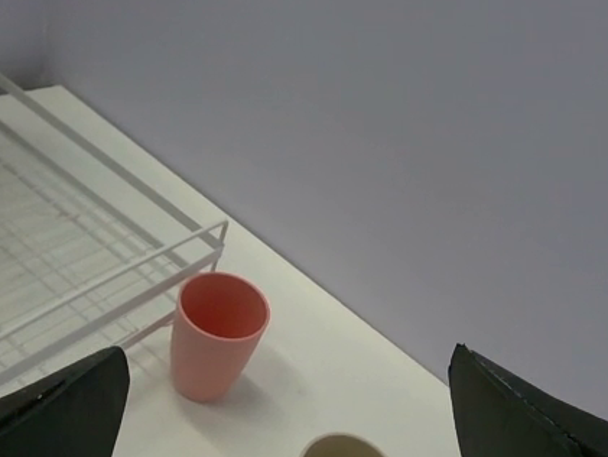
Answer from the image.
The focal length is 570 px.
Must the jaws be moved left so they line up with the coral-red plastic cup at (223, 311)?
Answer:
Yes
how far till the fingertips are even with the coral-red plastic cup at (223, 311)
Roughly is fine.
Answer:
24 centimetres
